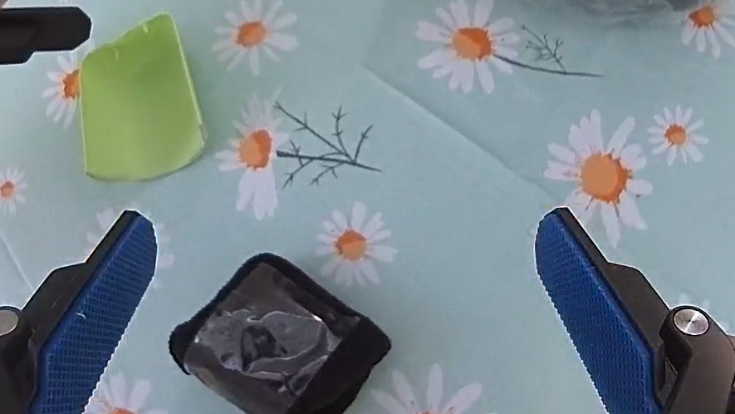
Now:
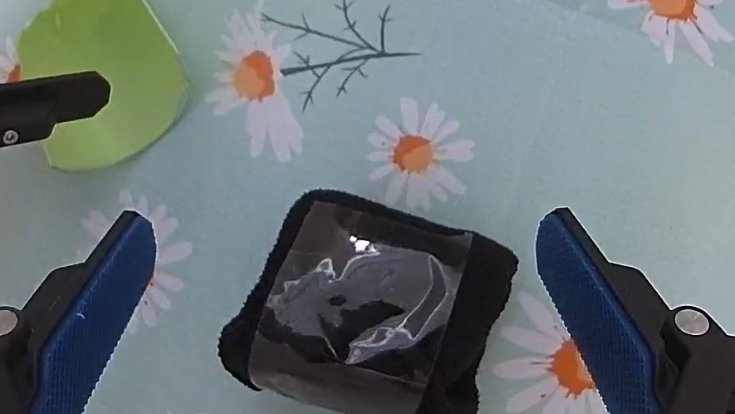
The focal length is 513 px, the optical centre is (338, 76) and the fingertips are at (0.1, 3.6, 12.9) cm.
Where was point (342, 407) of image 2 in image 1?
[239, 403]
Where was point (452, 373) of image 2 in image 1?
[312, 406]
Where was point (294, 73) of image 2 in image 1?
[285, 157]
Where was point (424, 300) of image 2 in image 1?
[306, 352]
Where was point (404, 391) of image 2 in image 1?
[279, 405]
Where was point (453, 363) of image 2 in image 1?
[316, 399]
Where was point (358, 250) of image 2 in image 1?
[279, 304]
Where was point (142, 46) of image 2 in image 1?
[175, 96]
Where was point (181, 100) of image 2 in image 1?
[197, 150]
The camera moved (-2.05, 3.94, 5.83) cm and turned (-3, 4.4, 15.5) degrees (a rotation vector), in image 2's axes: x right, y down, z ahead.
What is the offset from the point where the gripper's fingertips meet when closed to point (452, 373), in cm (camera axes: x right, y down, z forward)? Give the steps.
Same point in image 1: (312, 406)
Lens distortion: noticeable, but triangulation still works here
Without the rotation = (312, 406) rotated by (3, -4.4, -15.5) degrees = (357, 370)
Shift in x = 357 − 452 = -95 px
Pixels from centre = 357 − 338 = 19 px
Depth = (focal length × move right − pixels from centre × move ahead) ÷ shift = (513 × (-2.05) − 19 × 5.83) ÷ (-95) = (-1051.65 − 110.77) ÷ (-95) = -1162.42 ÷ (-95) = 12.2 cm
Right of the camera ≈ 3.1 cm
Down from the camera ≈ 8.2 cm
From the fingertips = (right, down, depth) − fingertips = (3.1, 8.2, 12.2) − (0.1, 3.6, 12.9) = (3.0, 4.6, -0.7) cm
Between the fingers? no
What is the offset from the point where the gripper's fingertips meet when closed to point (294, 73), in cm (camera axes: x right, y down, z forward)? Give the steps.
Same point in image 1: (285, 157)
Lens distortion: small
Without the rotation = (285, 157) rotated by (3, -4.4, -15.5) degrees = (266, 147)
Shift in y = 147 − 73 = 74 px
Pixels from centre = 147 − 76 = 71 px
Depth = (focal length × move down − pixels from centre × move ahead) ÷ shift = (513 × 3.94 − 71 × 5.83) ÷ 74 = (2021.22 − 413.93) ÷ 74 = 1607.29 ÷ 74 = 21.7 cm
Right of the camera = (x − centre x) × depth ÷ focal length = (294 − 338) × 21.7 ÷ 513 = -1.9 cm
Down from the camera = (y − centre y) × depth ÷ focal length = (73 − 76) × 21.7 ÷ 513 = -0.1 cm
From the fingertips = (right, down, depth) − fingertips = (-1.9, -0.1, 21.7) − (0.1, 3.6, 12.9) = (-2.0, -3.7, 8.8) cm
Between the fingers? no
